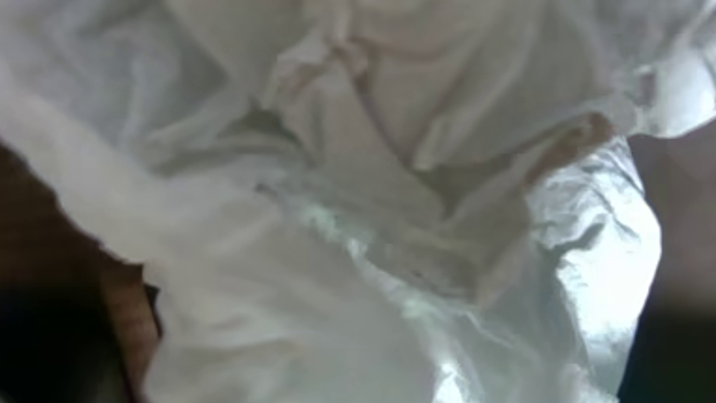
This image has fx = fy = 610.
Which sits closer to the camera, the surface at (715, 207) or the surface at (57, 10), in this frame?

the surface at (57, 10)

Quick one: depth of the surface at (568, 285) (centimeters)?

approx. 10.3 cm

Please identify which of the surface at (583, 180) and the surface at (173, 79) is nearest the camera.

the surface at (173, 79)

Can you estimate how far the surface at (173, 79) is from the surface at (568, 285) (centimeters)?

approx. 7.1 cm

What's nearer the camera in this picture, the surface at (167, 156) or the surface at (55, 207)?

the surface at (167, 156)

